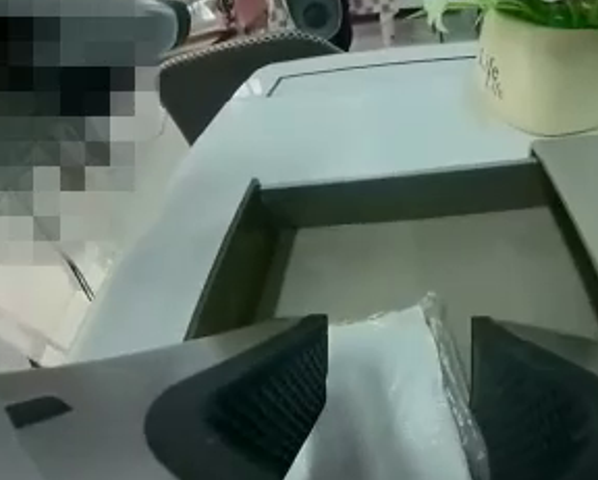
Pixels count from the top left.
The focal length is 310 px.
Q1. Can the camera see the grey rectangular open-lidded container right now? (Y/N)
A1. Y

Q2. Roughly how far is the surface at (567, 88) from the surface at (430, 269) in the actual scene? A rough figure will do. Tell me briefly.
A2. Best guess: 15 centimeters.

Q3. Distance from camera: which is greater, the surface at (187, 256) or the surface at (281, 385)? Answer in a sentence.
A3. The surface at (187, 256) is the more distant one.

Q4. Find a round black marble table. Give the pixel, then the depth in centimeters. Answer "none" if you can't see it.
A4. none

